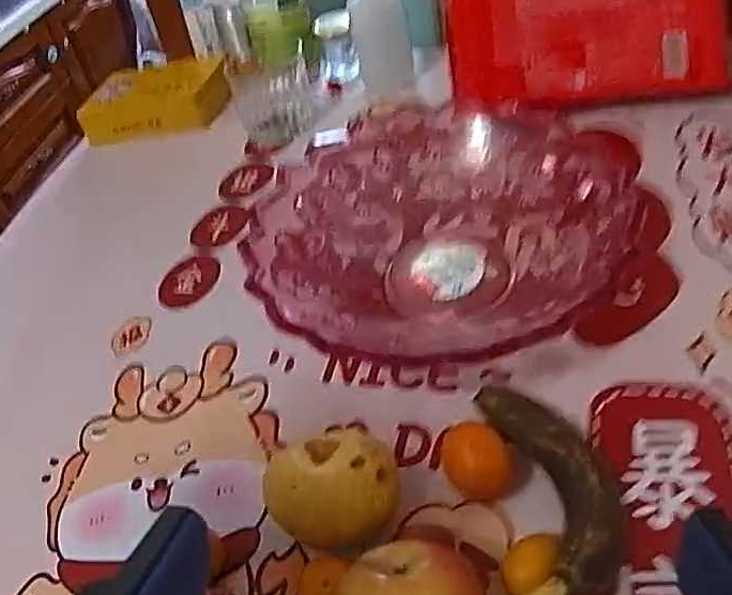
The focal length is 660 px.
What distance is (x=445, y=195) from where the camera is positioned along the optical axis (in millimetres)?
532

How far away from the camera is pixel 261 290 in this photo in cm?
40.8

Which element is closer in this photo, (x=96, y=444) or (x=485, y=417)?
(x=485, y=417)

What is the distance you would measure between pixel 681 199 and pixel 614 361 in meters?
0.185

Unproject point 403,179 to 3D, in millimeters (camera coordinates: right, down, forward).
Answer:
(30, -97, 533)

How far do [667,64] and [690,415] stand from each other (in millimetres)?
368

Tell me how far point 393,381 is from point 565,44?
35.6cm

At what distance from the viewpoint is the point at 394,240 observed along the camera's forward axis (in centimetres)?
51.9

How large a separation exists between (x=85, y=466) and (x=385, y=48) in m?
0.503

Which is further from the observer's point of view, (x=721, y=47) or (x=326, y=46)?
(x=326, y=46)

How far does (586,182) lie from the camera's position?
0.453m

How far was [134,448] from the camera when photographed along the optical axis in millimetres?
431

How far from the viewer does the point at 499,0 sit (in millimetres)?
539

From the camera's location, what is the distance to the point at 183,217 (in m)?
0.608

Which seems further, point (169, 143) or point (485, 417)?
point (169, 143)

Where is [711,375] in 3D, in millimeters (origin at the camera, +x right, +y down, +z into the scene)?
(221, 49, 377)

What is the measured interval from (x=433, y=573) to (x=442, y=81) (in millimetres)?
561

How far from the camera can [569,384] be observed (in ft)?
1.300

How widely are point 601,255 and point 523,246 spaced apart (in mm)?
95

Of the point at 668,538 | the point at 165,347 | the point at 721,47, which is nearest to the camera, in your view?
the point at 668,538

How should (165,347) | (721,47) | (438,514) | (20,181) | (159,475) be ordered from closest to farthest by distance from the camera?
(438,514) < (159,475) < (165,347) < (721,47) < (20,181)

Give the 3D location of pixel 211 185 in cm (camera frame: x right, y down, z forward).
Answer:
(-15.5, -11.2, 63.6)

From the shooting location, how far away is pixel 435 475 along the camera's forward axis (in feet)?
1.225
